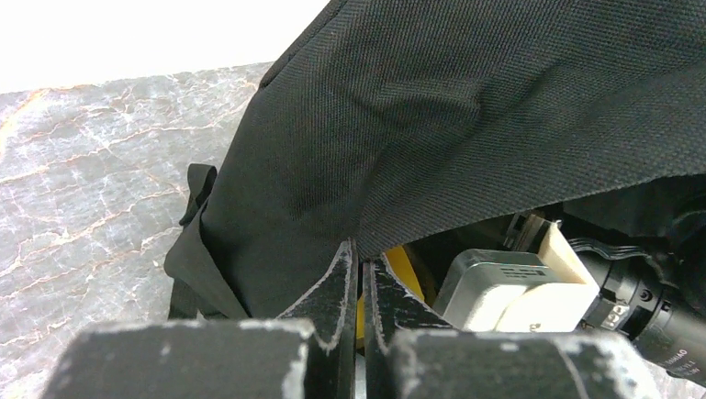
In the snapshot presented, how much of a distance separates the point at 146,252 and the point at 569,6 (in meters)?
0.39

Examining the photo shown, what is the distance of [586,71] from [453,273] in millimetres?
82

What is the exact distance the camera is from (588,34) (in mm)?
111

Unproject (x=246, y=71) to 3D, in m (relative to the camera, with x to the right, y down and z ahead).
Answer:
(-0.131, -0.158, 0.493)

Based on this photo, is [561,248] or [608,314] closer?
[561,248]

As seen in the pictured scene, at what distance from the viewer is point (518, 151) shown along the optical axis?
0.12m

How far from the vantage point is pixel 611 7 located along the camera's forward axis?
10.6 cm

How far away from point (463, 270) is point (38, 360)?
1.203 feet

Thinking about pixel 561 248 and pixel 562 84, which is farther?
pixel 561 248

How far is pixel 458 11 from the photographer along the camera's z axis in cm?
12.2

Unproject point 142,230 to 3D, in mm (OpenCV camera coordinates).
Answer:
(-205, 30, 392)

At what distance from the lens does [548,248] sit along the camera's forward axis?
0.542ft

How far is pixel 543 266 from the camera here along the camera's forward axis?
154mm

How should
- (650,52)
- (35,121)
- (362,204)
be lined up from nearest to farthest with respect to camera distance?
(650,52) → (362,204) → (35,121)

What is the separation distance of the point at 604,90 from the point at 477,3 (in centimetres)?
4.6

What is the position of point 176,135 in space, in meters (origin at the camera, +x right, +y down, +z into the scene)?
(-0.190, -0.069, 0.434)

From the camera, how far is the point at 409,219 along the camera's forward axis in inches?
5.40

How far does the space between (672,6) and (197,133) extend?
43.0 centimetres

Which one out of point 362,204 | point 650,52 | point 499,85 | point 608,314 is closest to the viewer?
point 650,52

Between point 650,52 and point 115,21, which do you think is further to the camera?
point 115,21

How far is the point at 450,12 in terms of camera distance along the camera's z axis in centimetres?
12.3

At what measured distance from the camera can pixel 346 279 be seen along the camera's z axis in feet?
0.34

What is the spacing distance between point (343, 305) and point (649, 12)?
0.11 meters
